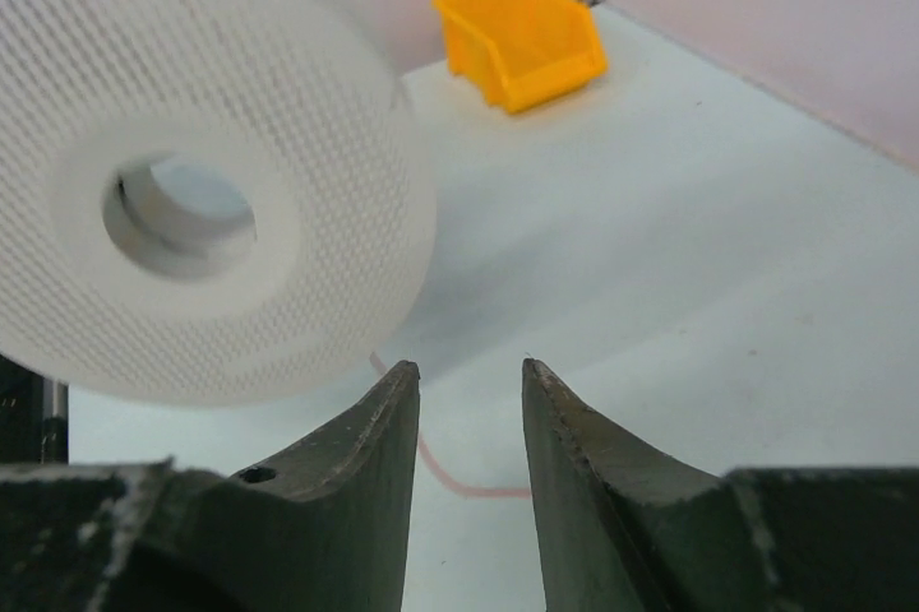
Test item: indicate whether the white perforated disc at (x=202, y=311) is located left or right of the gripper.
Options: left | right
left
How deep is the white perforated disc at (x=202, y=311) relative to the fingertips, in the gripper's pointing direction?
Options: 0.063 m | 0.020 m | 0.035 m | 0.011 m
0.063 m
